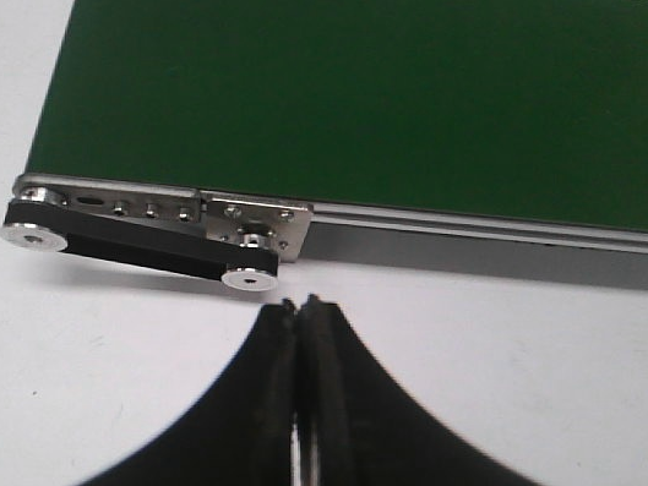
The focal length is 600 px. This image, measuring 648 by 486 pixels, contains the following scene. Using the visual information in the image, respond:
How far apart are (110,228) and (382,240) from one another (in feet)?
0.507

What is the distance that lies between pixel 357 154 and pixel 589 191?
0.369ft

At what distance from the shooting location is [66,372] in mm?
294

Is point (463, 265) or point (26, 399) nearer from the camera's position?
point (26, 399)

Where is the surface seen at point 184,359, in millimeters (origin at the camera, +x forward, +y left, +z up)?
(305, 71, -59)

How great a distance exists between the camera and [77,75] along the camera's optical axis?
0.278 m

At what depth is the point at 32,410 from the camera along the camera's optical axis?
0.937 ft

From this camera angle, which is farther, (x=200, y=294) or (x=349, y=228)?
(x=349, y=228)

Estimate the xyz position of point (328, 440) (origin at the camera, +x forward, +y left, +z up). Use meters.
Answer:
(0.078, -0.001, -0.025)

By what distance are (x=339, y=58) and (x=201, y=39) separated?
0.071 meters

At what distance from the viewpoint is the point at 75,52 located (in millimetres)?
283

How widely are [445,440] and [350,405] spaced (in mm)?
13

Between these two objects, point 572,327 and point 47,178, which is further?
point 572,327

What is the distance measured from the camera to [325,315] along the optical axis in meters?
0.115

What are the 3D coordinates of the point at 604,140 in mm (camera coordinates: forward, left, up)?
(306, -140, 52)

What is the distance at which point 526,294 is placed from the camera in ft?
1.142

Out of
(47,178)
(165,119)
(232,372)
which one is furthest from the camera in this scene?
(165,119)

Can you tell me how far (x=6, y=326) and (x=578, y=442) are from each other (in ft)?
0.963

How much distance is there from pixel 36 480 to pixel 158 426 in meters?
0.057

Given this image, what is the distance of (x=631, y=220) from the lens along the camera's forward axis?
290mm

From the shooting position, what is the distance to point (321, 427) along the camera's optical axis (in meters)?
0.082

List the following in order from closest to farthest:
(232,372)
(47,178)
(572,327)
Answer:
1. (232,372)
2. (47,178)
3. (572,327)

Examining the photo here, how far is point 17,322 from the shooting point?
300 mm
